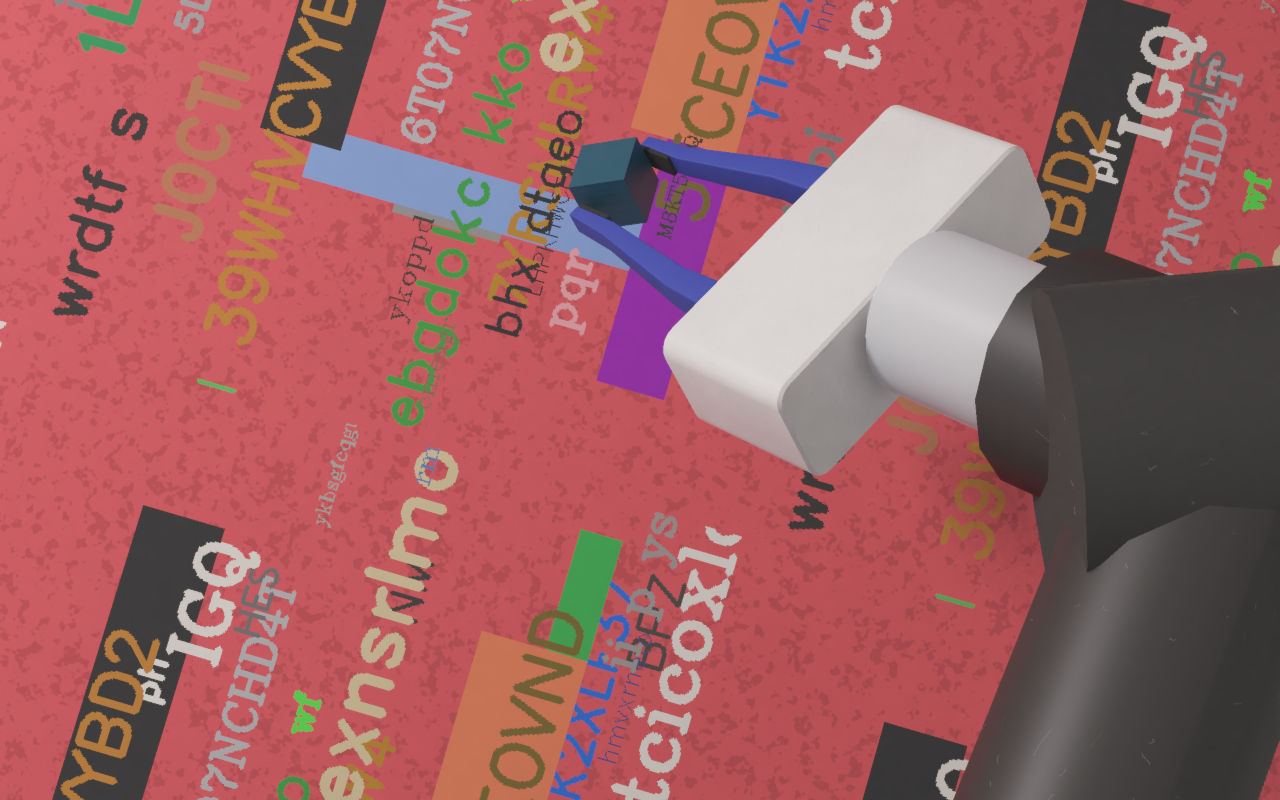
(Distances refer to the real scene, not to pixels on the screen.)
- the spot at <469, 32> / the spot at <905, 407> distance: 24 centimetres.
- the cube @ <615, 180> / the spot at <47, 183> distance: 30 centimetres.
- the spot at <917, 225> / the spot at <633, 157> distance: 14 centimetres.
- the spot at <1005, 768> / the spot at <954, 772> distance: 40 centimetres.
